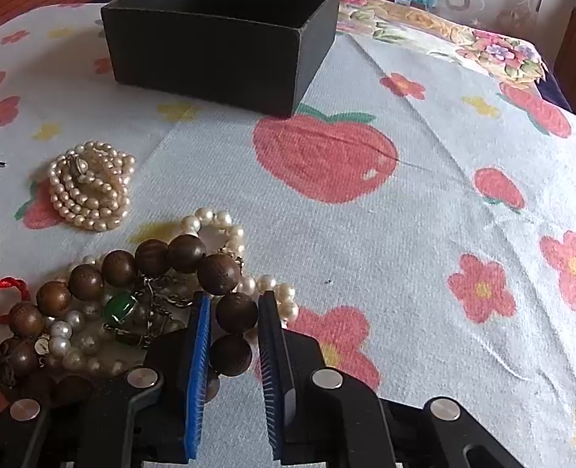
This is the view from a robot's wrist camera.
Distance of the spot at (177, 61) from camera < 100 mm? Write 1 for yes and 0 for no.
0
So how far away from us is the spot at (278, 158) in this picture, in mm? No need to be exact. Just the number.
193
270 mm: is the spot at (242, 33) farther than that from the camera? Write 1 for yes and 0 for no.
0
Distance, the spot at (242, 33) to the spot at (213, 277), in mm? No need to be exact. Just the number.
132
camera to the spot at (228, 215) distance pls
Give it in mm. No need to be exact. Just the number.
167
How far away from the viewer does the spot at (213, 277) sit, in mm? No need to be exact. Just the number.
119
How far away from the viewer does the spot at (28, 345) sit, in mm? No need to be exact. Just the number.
101
